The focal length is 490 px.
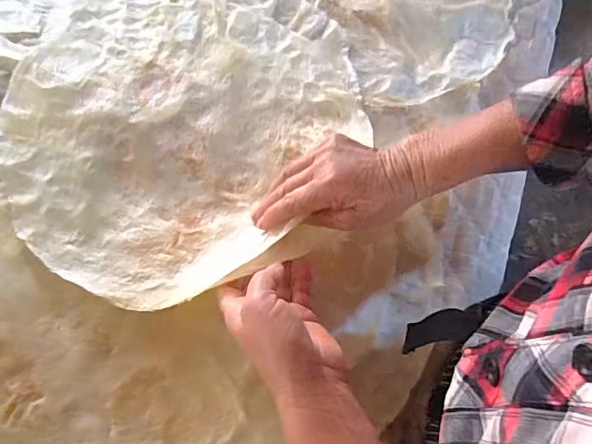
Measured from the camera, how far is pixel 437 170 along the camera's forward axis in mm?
405

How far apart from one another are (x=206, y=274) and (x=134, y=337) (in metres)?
0.08

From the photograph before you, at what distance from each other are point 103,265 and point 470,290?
33.8cm

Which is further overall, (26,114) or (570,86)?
(26,114)

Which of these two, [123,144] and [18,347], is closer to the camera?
[18,347]

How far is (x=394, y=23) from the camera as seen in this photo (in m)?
0.61

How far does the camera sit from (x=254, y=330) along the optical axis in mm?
332

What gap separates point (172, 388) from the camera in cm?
39.9

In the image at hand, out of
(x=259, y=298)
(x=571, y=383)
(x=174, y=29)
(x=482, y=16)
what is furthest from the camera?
(x=482, y=16)

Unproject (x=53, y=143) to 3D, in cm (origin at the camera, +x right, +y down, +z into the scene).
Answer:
(-23.7, -7.6, 47.0)

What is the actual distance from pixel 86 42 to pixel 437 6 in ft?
1.37

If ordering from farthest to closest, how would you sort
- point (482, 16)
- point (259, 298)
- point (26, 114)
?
point (482, 16), point (26, 114), point (259, 298)

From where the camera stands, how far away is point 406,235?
490mm

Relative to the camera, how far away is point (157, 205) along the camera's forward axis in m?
0.47

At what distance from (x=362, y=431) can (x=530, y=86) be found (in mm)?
282

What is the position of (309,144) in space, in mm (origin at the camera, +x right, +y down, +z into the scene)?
(12, -79, 512)

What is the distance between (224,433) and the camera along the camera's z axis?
38.5 centimetres

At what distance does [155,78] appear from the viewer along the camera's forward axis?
0.53 m

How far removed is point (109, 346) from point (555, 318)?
1.098 feet

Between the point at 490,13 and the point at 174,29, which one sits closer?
the point at 174,29

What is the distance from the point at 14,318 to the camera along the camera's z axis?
16.08 inches

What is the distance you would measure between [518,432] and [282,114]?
1.275 feet

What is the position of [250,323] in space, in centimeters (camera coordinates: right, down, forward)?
(-3.2, 7.0, 33.5)
